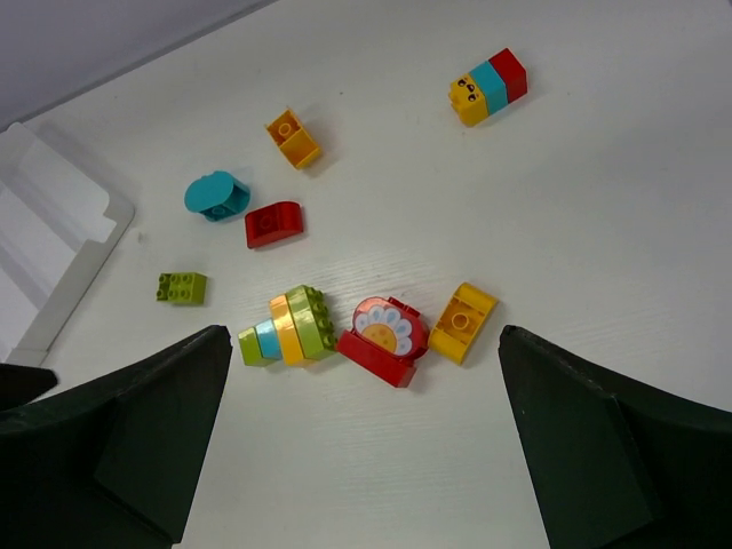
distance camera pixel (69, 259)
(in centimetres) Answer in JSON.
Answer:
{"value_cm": 56.2}
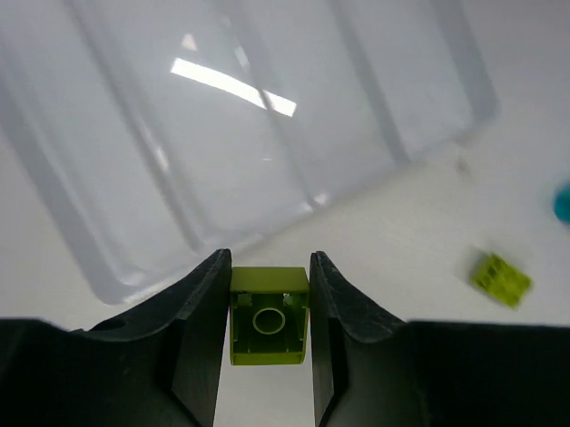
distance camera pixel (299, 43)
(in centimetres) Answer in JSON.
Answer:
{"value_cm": 28.6}
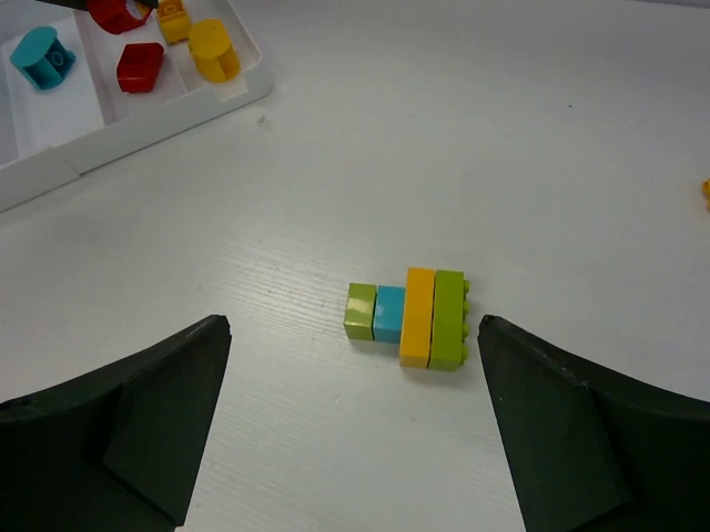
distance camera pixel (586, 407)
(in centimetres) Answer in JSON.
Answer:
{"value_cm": 7.9}
